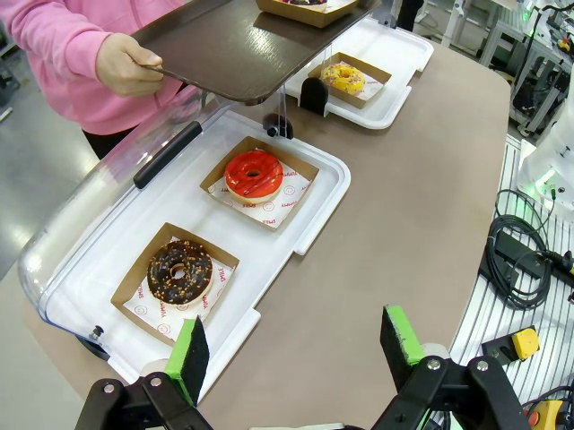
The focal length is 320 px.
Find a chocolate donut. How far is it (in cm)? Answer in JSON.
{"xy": [186, 257], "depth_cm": 41.8}
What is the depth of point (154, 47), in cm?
41.0
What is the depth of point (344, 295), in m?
0.440
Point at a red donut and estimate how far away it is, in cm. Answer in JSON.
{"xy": [254, 174], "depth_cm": 50.2}
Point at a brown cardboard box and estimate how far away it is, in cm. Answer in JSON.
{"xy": [136, 273], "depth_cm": 41.8}
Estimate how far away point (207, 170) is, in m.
0.535
